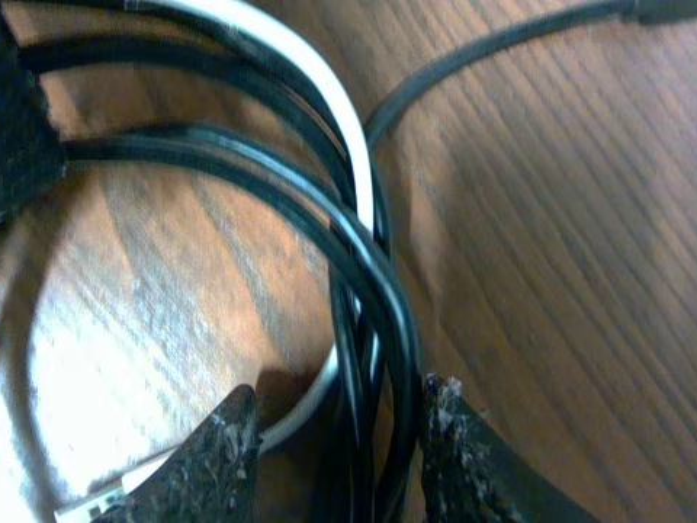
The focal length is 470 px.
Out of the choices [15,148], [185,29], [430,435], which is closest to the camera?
[15,148]

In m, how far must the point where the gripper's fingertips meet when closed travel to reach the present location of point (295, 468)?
0.013

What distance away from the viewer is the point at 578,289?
120 millimetres

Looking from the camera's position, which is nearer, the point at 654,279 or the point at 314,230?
the point at 314,230

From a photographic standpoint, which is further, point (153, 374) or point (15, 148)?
point (153, 374)

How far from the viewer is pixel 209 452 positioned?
66 mm

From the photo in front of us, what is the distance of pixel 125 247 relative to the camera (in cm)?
9.9

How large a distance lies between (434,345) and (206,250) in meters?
0.056

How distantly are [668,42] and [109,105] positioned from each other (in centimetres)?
15.0

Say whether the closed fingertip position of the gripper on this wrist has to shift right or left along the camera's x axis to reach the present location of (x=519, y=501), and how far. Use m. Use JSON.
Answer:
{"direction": "right", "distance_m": 0.024}

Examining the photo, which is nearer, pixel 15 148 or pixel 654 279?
pixel 15 148

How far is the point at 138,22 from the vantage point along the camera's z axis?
0.105 meters

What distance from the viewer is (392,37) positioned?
0.388 ft

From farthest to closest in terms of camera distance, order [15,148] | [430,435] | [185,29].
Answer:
[185,29], [430,435], [15,148]

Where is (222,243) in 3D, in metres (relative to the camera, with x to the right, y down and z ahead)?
(-0.028, -0.004, 0.103)

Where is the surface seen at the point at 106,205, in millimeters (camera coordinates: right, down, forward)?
(-52, -12, 99)

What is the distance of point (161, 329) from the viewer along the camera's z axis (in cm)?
9.8

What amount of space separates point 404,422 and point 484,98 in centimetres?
8.2

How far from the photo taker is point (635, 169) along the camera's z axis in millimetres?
128

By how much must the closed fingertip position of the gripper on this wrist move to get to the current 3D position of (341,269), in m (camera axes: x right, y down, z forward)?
(0.003, -0.033, 0.003)

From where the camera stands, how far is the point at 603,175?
0.126m

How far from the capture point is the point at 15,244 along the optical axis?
0.094m

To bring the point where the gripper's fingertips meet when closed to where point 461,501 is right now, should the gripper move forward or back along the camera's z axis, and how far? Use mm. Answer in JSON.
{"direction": "back", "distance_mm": 26}

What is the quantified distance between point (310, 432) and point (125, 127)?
0.078 metres

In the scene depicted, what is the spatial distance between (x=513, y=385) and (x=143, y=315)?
0.281 feet

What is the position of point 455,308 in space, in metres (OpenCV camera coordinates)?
(0.025, 0.011, 0.112)

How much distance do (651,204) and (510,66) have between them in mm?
52
